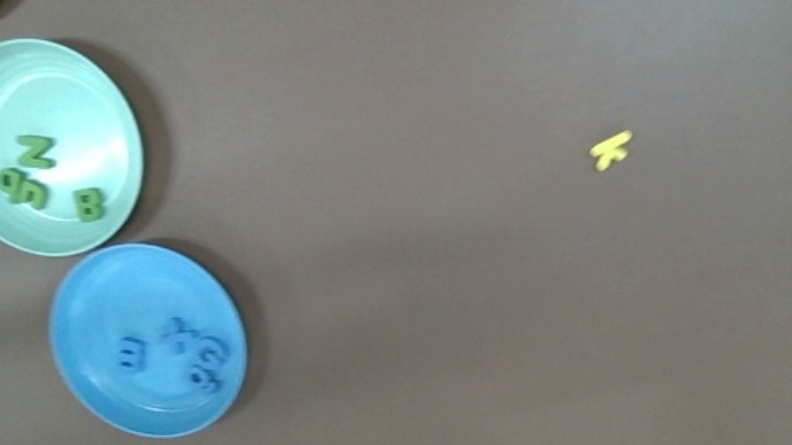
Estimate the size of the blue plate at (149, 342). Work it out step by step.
Real span ≈ 19.5 cm
Edges: (50, 340), (244, 340)
Apparent span = 244 - 50 = 194 px
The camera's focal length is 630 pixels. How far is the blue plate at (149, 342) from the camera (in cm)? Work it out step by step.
Depth = focal length · real span / apparent span = 630 · 19.5 / 194 = 63.3 cm
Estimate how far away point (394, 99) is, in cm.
54.9
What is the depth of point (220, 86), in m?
0.56
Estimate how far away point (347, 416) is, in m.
0.62
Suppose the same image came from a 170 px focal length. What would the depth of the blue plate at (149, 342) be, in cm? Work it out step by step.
Depth = focal length · real span / apparent span = 170 · 19.5 / 194 = 17.1 cm
